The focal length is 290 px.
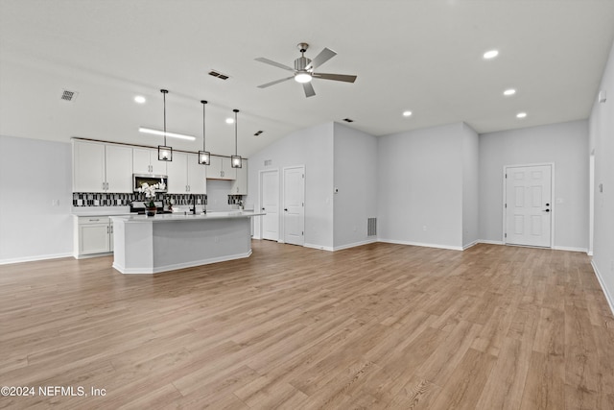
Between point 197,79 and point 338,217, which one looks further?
point 338,217

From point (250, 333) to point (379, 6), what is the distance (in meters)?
3.30

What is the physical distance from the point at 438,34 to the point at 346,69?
4.10ft

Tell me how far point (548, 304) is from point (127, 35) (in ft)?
18.6

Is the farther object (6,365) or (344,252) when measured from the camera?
(344,252)

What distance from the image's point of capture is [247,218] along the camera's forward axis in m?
6.20

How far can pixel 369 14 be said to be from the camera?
291cm

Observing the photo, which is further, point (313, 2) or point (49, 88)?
point (49, 88)

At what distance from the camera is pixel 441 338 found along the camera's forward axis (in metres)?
2.53

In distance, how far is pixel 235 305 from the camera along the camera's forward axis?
330 cm

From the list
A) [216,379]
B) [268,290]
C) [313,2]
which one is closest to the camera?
[216,379]

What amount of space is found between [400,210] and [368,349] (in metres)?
6.03

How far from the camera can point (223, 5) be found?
278cm

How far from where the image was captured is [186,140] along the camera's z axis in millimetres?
7184

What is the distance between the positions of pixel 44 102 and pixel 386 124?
6.70m

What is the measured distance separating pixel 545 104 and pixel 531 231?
3.25 meters

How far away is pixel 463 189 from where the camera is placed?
271 inches

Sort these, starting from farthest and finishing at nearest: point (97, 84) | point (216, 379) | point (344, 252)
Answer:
point (344, 252) > point (97, 84) > point (216, 379)

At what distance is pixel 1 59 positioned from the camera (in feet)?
12.1

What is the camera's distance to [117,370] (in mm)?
2059

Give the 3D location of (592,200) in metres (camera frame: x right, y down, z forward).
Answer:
(6.15, -0.10, 6.23)

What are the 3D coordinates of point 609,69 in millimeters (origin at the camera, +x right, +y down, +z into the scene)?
(3679, -1644, 3516)

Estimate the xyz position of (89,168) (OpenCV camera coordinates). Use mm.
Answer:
(-4787, -803, 6371)
